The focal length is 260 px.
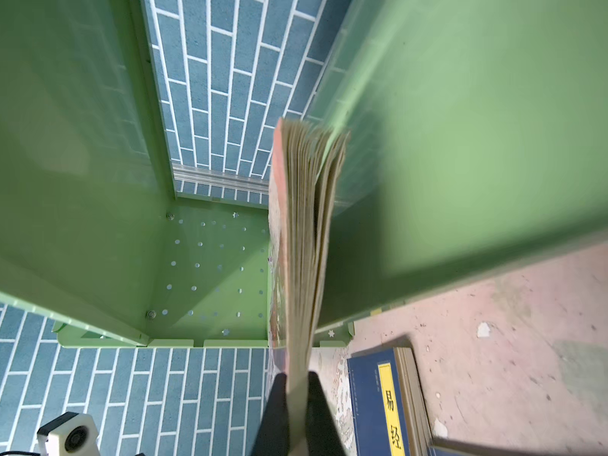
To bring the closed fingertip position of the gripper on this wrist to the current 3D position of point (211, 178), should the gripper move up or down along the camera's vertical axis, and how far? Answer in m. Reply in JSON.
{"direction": "up", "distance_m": 0.200}

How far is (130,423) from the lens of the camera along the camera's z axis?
0.572m

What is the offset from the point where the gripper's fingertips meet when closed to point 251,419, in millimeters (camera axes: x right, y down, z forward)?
(-135, 419, 564)

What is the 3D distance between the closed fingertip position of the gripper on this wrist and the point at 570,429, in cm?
17.4

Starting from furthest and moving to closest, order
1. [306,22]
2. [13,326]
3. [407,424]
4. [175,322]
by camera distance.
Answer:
[13,326] > [306,22] > [175,322] > [407,424]

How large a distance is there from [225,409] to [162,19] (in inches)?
31.03

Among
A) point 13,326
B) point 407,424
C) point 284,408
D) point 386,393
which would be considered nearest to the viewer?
point 284,408

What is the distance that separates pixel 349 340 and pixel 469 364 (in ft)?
0.599

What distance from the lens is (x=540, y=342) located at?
16.7 centimetres

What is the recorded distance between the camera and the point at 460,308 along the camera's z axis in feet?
0.725

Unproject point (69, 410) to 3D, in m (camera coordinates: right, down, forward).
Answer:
(-0.529, 0.384, 0.542)

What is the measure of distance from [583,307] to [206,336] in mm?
337

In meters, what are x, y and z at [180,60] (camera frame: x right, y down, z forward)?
(-0.230, -0.289, 0.480)

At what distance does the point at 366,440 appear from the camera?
0.982 ft

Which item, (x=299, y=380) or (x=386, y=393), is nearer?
(x=299, y=380)

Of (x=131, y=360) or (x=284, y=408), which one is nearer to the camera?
(x=284, y=408)

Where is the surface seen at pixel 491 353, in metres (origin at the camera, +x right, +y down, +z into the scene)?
(0.138, 0.087, 0.193)

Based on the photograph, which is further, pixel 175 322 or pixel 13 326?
pixel 13 326

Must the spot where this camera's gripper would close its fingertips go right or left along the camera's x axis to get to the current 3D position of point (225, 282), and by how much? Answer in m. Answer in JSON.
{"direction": "left", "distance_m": 0.104}

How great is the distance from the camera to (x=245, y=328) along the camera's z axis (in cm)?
33.4

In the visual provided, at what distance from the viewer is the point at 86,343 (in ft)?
0.878

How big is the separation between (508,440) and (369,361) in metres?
0.150

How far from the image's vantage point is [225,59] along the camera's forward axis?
0.478 meters

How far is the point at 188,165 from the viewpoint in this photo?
0.782 metres

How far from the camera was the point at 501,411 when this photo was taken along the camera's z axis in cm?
18.1

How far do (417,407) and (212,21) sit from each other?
1.842 ft
